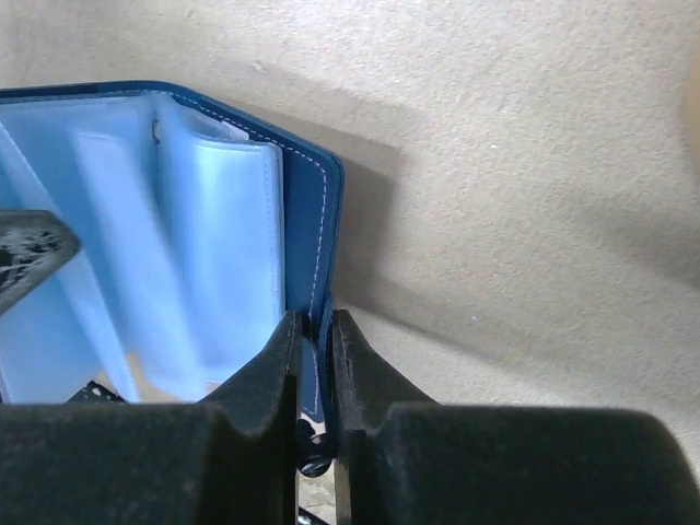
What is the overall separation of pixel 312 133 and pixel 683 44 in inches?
3.48

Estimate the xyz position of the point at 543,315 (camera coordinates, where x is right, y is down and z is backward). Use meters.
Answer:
(0.054, 0.015, -0.137)

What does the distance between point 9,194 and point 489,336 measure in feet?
0.460

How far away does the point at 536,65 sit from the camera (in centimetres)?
11.2

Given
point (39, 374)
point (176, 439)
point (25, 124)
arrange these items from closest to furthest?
point (176, 439)
point (25, 124)
point (39, 374)

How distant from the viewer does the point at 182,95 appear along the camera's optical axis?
5.57 inches

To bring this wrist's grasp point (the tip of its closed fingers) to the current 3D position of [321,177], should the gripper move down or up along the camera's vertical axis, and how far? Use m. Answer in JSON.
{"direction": "up", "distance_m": 0.039}

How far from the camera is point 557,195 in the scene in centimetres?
12.2

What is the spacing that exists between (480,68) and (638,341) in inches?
3.27

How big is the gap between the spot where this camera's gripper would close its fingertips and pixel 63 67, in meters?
0.128

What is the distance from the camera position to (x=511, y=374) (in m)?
0.149

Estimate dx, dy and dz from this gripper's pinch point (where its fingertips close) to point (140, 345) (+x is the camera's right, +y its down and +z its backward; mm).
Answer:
(-62, 11, -9)

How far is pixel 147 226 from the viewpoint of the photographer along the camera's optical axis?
138 millimetres

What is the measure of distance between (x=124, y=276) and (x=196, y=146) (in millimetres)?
53

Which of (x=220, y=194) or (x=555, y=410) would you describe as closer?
(x=555, y=410)

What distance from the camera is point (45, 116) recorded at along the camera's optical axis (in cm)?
12.0

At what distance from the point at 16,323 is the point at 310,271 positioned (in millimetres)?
86

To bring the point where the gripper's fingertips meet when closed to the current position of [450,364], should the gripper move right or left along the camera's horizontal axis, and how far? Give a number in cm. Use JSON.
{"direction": "right", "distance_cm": 4.3}

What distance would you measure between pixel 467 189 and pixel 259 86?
0.067m

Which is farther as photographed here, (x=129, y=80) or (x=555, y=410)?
(x=129, y=80)

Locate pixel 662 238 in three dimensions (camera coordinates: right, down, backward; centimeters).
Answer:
(7.5, -0.6, -11.8)

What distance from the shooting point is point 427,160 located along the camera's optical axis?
0.428 ft

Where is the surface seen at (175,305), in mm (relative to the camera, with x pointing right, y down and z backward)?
(-56, 14, -148)

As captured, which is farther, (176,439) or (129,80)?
(129,80)

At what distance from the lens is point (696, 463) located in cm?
13.9

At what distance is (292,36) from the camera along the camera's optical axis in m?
0.130

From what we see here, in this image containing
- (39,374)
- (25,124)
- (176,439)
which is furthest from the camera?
(39,374)
